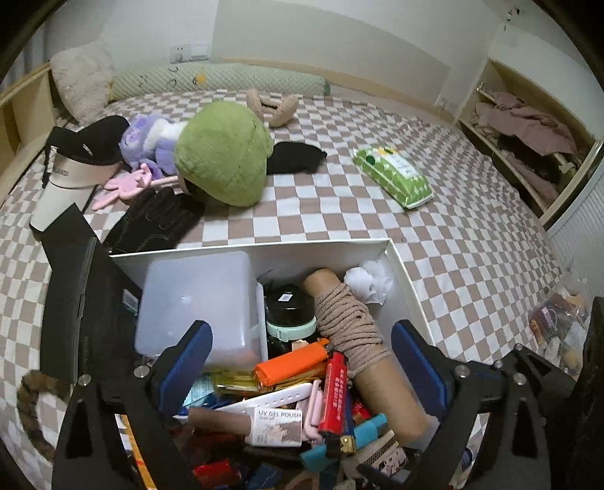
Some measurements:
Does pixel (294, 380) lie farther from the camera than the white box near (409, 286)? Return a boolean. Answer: false
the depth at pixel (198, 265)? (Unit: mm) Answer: 170 mm
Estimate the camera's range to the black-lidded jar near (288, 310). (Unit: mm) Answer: 204 mm
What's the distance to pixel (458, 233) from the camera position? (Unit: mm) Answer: 456 mm
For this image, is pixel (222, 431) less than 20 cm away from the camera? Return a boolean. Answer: true
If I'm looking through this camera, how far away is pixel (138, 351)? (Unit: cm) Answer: 13.1 cm
